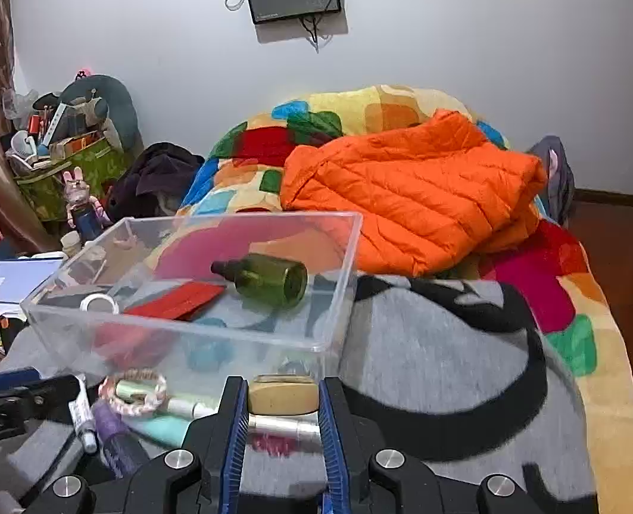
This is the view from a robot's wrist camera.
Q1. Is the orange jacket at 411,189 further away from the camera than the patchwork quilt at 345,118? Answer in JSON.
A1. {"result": false}

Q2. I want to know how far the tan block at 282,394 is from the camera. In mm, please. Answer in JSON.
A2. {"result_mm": 113}

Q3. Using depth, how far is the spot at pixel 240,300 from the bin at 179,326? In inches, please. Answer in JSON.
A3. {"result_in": 5.6}

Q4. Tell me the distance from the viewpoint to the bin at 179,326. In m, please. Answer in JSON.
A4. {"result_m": 0.197}

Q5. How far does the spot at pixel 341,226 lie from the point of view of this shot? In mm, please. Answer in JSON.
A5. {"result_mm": 316}

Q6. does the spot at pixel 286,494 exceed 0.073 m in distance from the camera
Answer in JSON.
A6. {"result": true}

